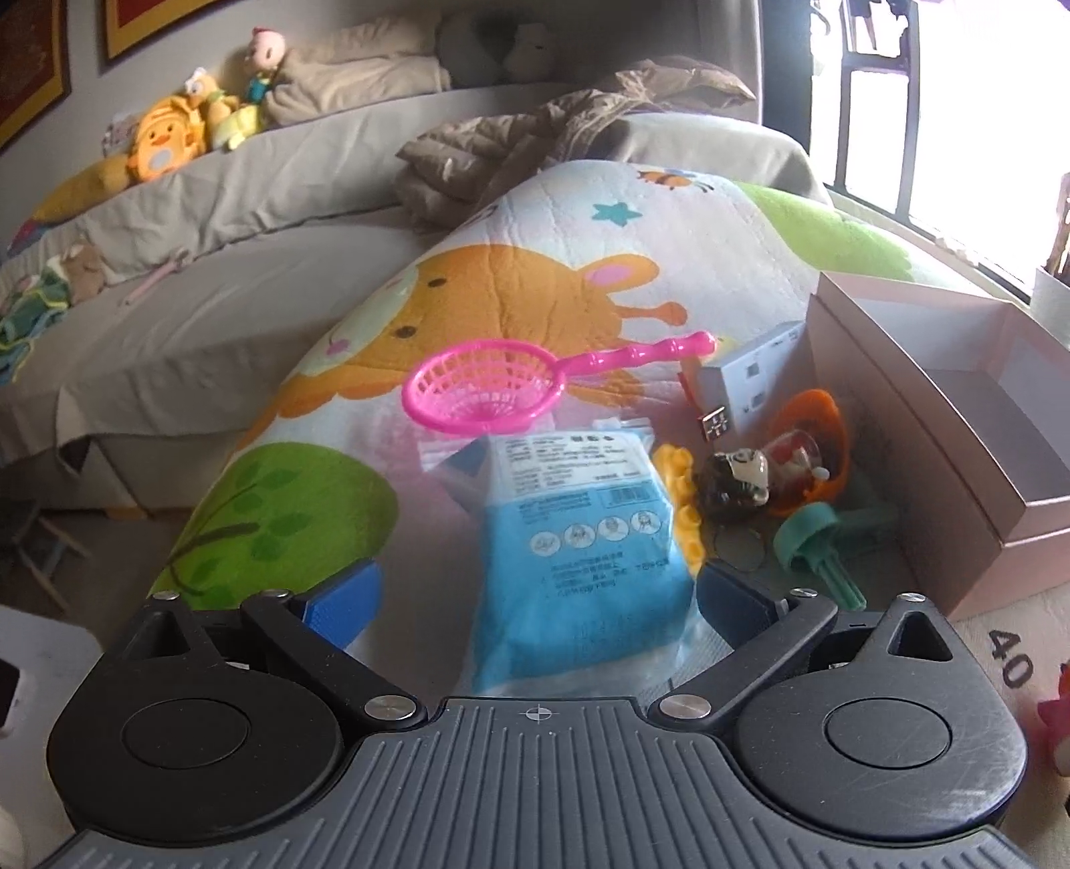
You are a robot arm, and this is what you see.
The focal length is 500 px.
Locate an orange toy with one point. (810, 448)
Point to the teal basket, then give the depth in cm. No teal basket in this image.
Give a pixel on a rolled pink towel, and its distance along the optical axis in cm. Rolled pink towel not found.
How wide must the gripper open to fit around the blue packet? Around 6 centimeters.
